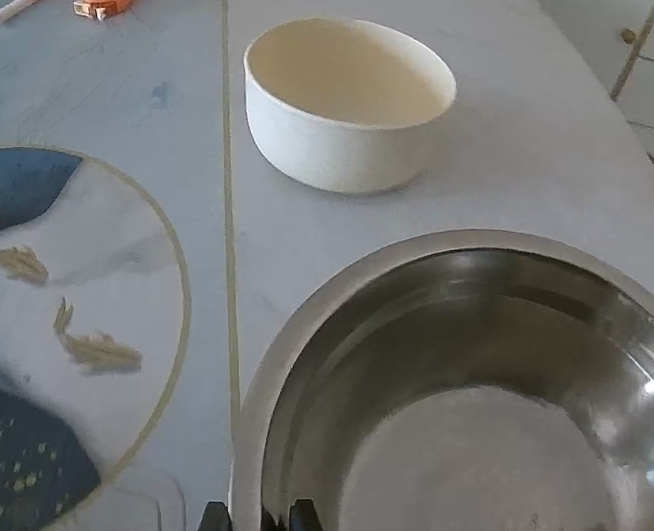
For point (404, 5) versus point (104, 8), the deeper object is point (404, 5).
For point (619, 211) versus point (480, 393), the deeper object is point (619, 211).
For point (578, 503) versus point (321, 89), the deeper object is point (321, 89).
The depth of point (408, 276) is 19cm.
